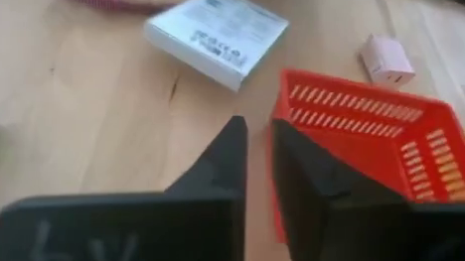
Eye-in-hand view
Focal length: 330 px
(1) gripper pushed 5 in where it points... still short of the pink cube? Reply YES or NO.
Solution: YES
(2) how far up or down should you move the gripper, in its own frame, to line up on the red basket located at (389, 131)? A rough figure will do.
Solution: down: 3 in
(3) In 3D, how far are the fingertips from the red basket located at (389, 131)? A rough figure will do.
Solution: 8 in
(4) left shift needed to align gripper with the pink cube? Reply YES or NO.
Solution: NO
